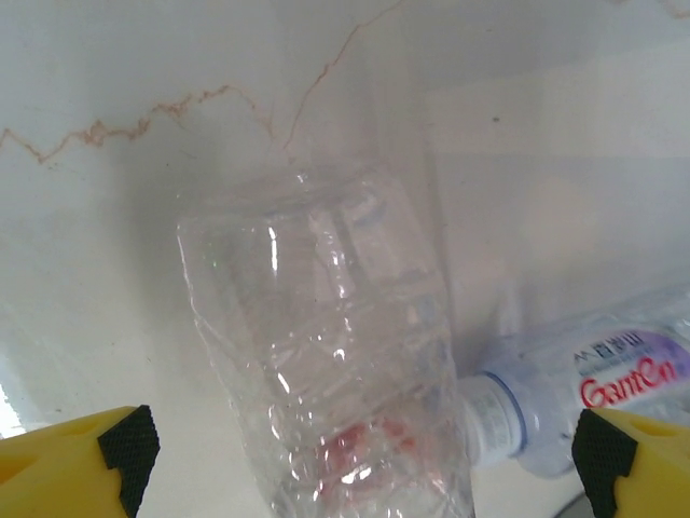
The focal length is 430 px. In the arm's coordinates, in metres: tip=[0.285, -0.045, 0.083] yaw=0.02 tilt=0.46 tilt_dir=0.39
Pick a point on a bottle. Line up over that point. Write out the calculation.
Bottle: pixel (315, 283)
Going straight down, the gripper lands at: (275, 312)
Offset right in the picture ≈ 0.015 m
Offset up in the picture ≈ 0.008 m
Picture right, in the arm's axes = (cos(yaw), sin(yaw)) = (cos(0.02), sin(0.02)) = (1.000, 0.020)
Picture up, in the arm's axes = (-sin(yaw), cos(yaw)) = (-0.020, 1.000)
Move = offset right · picture right + offset up · picture up = 0.015 · (1.000, 0.020) + 0.008 · (-0.020, 1.000) = (0.015, 0.008) m
New position = tip + move = (0.285, -0.045) + (0.015, 0.008) = (0.300, -0.037) m
Distance to move = √(0.015² + 0.008²) = 0.017 m
Lined up already (within 0.02 m)? 0.017 < 0.02, so yes
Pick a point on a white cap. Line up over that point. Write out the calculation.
White cap: pixel (492, 418)
Going straight down, the gripper lands at: (275, 312)
Offset right in the picture ≈ 0.067 m
Offset up in the picture ≈ -0.040 m
Picture right, in the arm's axes = (cos(yaw), sin(yaw)) = (cos(0.02), sin(0.02)) = (1.000, 0.020)
Picture up, in the arm's axes = (-sin(yaw), cos(yaw)) = (-0.020, 1.000)
Move = offset right · picture right + offset up · picture up = 0.067 · (1.000, 0.020) + (-0.040) · (-0.020, 1.000) = (0.068, -0.039) m
New position = tip + move = (0.285, -0.045) + (0.068, -0.039) = (0.353, -0.084) m
Distance to move = √(0.068² + (-0.039)²) = 0.078 m
Lined up already (within 0.02 m)? 0.078 ≥ 0.02, so no
